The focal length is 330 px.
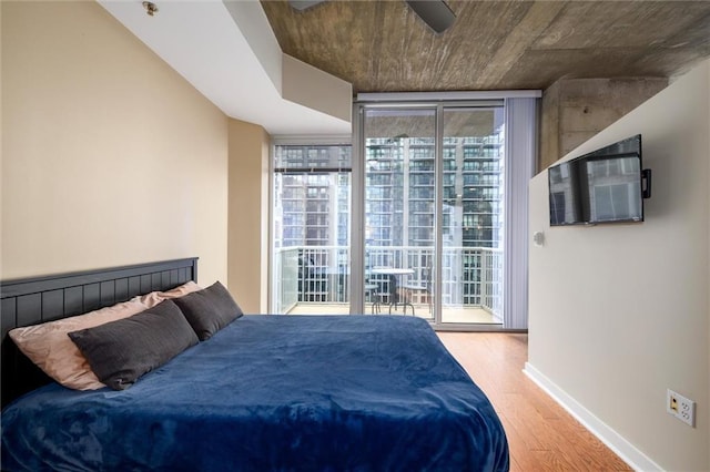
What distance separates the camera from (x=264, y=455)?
3.77 feet

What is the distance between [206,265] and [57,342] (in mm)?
1843

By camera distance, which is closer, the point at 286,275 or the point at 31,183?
the point at 31,183

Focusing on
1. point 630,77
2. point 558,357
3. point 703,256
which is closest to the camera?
point 703,256

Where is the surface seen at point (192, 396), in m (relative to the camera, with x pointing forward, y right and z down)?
(1.29, -0.64, 0.63)

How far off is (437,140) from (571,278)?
7.68 feet

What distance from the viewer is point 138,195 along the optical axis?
2.18 meters

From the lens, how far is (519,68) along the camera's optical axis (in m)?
3.39

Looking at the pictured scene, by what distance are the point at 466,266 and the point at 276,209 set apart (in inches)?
100

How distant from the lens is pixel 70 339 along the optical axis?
56.7 inches

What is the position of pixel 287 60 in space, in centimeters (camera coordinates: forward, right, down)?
(312, -64, -168)

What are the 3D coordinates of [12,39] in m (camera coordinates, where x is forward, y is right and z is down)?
(1.41, -1.48, -0.85)

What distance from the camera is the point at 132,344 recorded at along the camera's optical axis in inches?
59.4

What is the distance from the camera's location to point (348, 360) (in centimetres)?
167

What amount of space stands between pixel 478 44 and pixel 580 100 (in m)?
1.57

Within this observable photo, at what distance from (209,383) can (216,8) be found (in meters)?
1.98

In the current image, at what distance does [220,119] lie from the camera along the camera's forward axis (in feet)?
11.2

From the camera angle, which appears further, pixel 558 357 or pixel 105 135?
pixel 558 357

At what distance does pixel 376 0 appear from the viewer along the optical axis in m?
2.42

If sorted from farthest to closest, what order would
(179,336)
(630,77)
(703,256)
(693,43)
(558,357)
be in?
(630,77), (693,43), (558,357), (179,336), (703,256)

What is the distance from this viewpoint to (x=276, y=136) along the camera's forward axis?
414 cm

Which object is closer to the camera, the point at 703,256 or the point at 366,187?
the point at 703,256

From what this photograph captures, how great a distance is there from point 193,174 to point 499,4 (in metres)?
2.84
